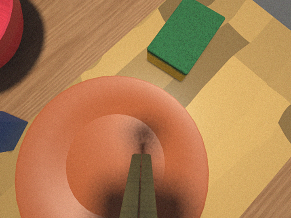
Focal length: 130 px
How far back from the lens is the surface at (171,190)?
I'd say 0.153 m.
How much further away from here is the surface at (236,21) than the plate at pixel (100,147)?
The surface at (236,21) sits 0.026 m further back.
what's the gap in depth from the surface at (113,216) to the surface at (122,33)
Around 0.038 m deeper.
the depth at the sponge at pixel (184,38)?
Looks like 0.157 m.
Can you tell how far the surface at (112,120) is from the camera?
Approximately 0.169 m.
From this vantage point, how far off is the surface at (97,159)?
It's about 0.163 m away.
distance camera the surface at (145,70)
The camera is 0.182 m from the surface at (145,70).
